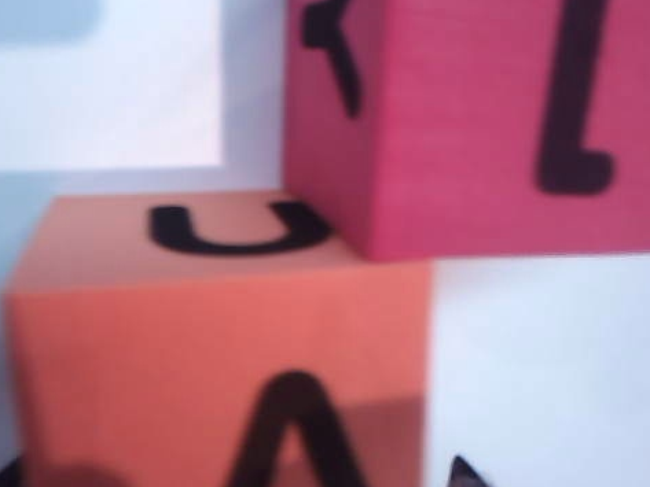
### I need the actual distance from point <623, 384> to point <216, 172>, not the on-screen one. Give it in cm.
11.9 cm

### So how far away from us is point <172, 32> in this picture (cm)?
11.3 cm

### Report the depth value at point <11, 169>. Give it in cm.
11.2 cm

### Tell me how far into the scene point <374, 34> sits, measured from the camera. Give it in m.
0.074 m

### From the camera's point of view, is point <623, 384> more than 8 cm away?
yes

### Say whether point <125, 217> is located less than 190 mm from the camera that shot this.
yes

